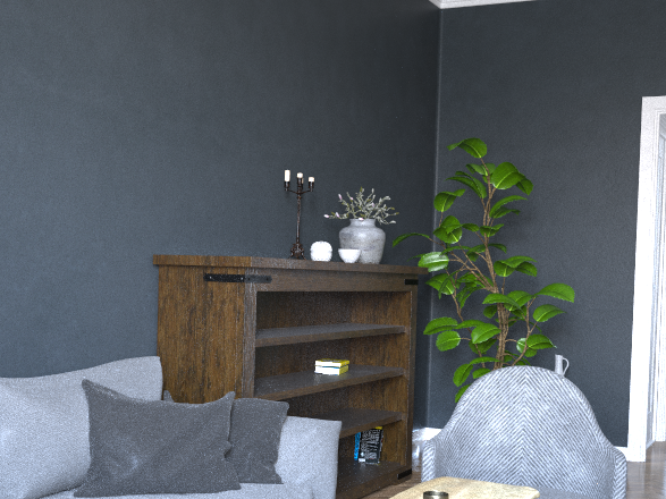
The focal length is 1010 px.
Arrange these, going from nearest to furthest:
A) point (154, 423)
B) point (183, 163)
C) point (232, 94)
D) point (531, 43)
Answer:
point (154, 423), point (183, 163), point (232, 94), point (531, 43)

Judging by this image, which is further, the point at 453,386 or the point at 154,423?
the point at 453,386

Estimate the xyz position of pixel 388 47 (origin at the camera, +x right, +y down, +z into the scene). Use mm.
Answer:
(336, -1220, 6169)

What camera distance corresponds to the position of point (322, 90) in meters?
5.38

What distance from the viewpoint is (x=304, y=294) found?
513 centimetres

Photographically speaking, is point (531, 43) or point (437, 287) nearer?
point (437, 287)

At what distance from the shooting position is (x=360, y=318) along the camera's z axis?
5618 millimetres

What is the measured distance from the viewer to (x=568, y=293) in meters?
5.22

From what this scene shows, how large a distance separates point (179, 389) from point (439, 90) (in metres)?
3.66

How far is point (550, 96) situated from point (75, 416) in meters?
4.48

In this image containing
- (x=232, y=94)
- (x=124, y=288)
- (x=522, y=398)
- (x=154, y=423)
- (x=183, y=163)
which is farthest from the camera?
(x=232, y=94)

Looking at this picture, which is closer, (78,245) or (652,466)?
(78,245)

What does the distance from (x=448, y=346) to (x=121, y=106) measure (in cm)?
262

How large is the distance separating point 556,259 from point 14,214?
4086 mm

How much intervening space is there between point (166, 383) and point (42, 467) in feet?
3.70

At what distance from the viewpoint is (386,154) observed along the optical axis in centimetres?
617

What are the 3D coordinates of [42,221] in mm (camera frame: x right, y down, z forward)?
(-995, -94, 3456)

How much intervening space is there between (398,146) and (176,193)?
8.04 ft

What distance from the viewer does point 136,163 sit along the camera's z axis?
393 cm

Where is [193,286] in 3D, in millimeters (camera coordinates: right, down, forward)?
(-549, 146, 3957)

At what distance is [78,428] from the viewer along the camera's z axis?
3009mm

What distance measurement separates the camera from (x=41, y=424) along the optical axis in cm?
290

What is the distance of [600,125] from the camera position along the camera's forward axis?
21.2 ft
